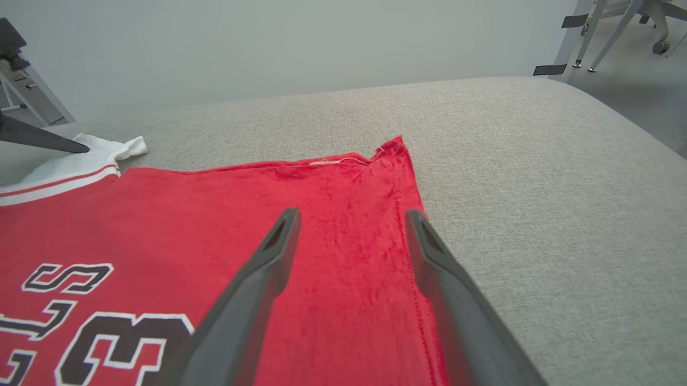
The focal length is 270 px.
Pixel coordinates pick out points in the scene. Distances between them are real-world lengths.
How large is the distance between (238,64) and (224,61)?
0.029 m

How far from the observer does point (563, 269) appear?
15.6 centimetres

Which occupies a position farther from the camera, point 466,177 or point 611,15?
point 611,15

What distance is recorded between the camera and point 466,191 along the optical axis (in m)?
0.205

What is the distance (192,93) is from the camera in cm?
60.7

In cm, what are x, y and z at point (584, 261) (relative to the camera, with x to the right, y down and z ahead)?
(15.1, 4.4, 15.9)

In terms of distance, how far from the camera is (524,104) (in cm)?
30.2

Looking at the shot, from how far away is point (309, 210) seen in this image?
19.9 cm

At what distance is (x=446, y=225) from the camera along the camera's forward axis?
0.184 m

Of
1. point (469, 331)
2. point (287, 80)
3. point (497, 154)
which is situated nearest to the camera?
point (469, 331)

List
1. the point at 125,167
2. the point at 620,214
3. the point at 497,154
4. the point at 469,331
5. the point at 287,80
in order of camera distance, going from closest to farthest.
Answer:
the point at 469,331
the point at 620,214
the point at 497,154
the point at 125,167
the point at 287,80

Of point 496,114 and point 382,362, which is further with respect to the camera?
point 496,114

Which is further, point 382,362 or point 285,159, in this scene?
point 285,159

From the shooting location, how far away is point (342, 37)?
0.511 meters

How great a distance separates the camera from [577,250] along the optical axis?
0.164 m

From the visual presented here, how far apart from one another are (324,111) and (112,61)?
22.72 inches

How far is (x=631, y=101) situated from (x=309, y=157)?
1474 mm

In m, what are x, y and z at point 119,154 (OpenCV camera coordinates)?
(-0.231, -0.039, 0.264)

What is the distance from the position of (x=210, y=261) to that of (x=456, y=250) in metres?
0.165

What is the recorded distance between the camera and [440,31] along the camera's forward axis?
498 mm

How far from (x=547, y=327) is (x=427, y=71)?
1.754 feet

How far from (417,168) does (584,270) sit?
0.424 ft

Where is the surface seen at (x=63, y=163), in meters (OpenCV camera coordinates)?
(-0.298, -0.030, 0.266)
